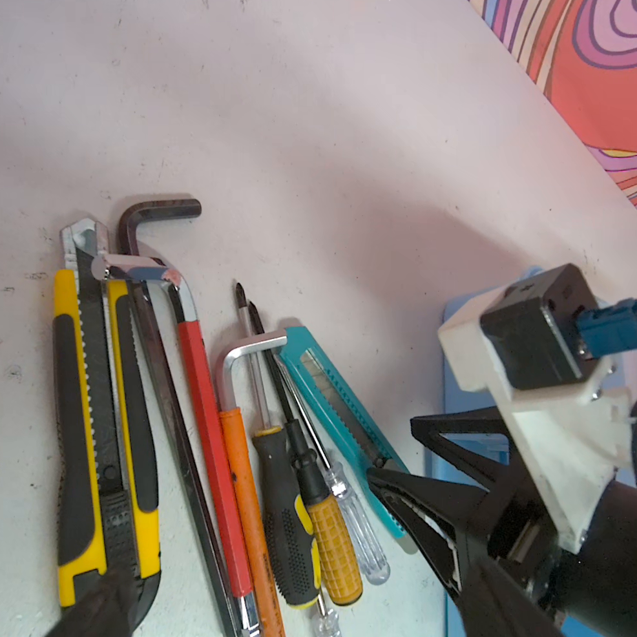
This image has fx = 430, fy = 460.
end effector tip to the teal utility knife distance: 18.0 cm
